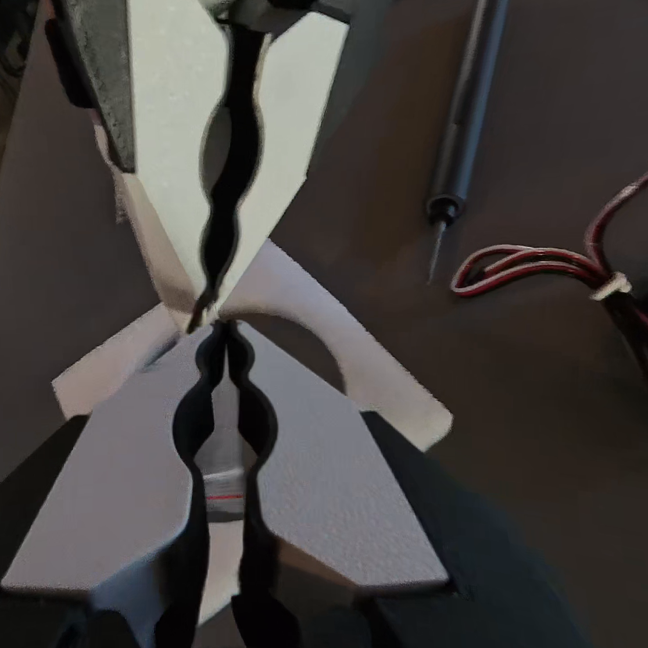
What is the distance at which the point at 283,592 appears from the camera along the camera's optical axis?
69mm

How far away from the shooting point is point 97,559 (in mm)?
59

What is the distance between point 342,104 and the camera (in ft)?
0.496

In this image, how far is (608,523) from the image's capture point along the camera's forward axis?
0.156 metres

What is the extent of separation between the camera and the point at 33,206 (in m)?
0.266

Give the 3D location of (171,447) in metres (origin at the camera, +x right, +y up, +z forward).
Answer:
(-0.029, -0.023, 0.081)

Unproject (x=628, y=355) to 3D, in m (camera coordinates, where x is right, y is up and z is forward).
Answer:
(0.099, -0.013, 0.184)

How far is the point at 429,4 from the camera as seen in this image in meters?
0.308

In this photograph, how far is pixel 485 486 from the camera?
0.537 feet

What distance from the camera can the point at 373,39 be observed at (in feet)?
0.483

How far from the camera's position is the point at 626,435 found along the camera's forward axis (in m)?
0.170

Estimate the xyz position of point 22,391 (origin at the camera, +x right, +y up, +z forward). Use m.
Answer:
(-0.146, -0.033, 0.198)

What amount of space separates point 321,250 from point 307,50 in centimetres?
9.7
